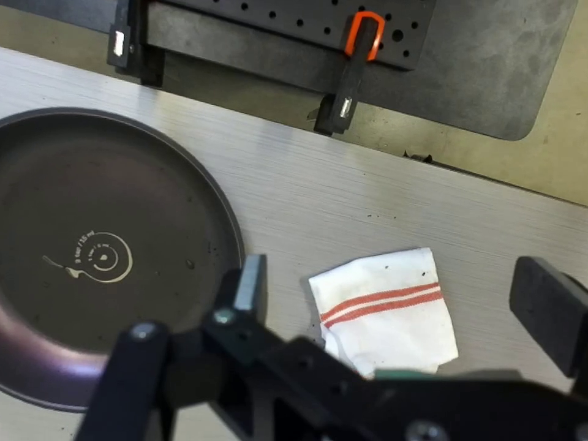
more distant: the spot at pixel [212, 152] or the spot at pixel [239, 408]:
spot at pixel [212, 152]
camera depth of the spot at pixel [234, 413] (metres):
0.114
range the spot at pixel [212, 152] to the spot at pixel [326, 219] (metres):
0.145
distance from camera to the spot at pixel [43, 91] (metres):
0.456
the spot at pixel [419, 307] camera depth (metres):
0.514
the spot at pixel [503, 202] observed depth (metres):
0.513
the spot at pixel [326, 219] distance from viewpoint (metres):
0.505
